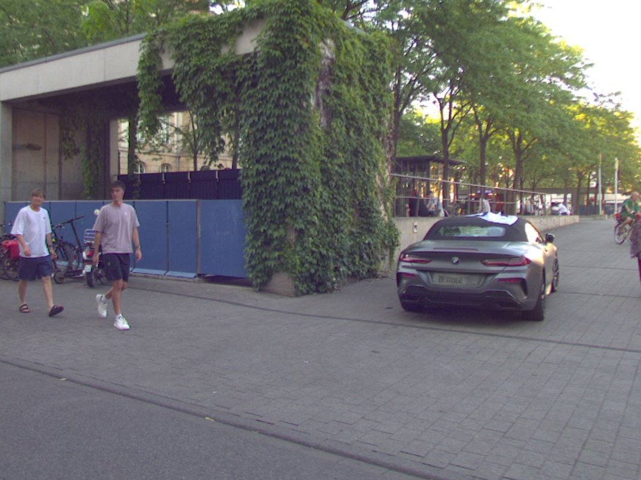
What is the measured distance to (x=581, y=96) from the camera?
133 feet

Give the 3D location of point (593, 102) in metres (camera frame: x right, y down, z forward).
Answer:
(18.24, -9.09, 42.42)

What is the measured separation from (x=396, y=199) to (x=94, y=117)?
308 inches

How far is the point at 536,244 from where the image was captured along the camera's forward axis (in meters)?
8.87

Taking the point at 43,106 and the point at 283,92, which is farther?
the point at 43,106

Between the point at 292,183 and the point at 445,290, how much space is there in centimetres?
336

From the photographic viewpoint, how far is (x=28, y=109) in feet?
48.6

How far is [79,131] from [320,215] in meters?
7.60

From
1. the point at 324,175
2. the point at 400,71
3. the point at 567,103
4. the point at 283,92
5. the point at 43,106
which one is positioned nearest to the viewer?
the point at 283,92

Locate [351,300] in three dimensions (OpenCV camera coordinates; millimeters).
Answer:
(505, 984, 10313)

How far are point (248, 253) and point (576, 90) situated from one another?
34.2m

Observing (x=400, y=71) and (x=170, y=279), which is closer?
(x=170, y=279)

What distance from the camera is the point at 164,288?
10.8m

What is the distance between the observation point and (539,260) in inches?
315

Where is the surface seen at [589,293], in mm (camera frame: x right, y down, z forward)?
(4544, 865, 10936)

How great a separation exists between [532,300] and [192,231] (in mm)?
6355

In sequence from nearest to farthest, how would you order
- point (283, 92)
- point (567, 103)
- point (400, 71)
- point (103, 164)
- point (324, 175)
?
point (283, 92), point (324, 175), point (400, 71), point (103, 164), point (567, 103)

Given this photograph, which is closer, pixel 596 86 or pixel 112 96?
pixel 112 96

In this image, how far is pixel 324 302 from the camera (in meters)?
9.91

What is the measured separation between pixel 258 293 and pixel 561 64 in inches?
1319

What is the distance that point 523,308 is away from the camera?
778cm

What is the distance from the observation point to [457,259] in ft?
25.8

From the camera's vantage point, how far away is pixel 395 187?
44.6ft
